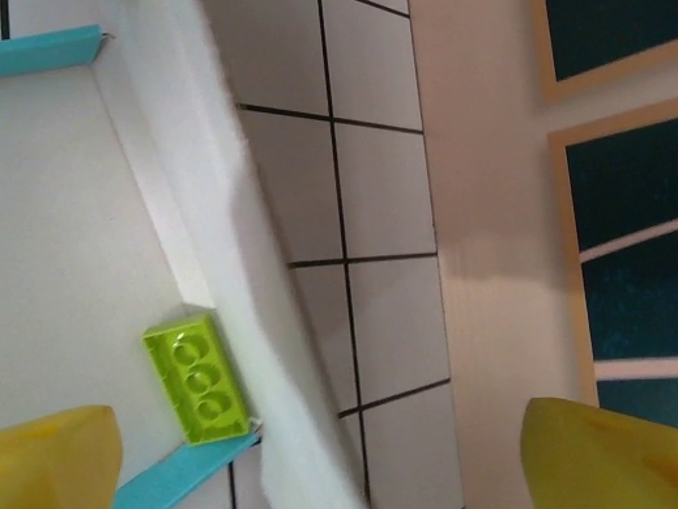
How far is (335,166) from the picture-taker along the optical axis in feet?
1.179

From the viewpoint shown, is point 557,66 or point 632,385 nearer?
point 632,385

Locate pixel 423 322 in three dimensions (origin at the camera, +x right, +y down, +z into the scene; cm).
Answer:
(6.5, 5.2, 40.3)

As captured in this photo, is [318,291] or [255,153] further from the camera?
[318,291]

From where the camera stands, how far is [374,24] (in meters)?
0.401

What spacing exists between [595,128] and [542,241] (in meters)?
0.078

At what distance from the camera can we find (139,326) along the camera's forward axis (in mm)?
260

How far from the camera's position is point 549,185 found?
351mm

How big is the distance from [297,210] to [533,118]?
174mm

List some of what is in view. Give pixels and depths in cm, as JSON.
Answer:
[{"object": "small yellow-green brick", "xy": [199, 380], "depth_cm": 25.3}]

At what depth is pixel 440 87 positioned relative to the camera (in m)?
0.411

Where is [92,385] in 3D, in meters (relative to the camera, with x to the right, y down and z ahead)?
(-0.119, 0.063, 0.243)

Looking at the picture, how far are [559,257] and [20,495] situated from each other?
13.46 inches

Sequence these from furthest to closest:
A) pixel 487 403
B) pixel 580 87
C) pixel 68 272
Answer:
pixel 487 403, pixel 580 87, pixel 68 272

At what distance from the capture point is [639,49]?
1.007ft

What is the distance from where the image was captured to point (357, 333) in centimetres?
35.7

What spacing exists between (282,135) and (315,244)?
74 millimetres

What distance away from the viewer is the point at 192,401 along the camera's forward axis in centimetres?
25.8
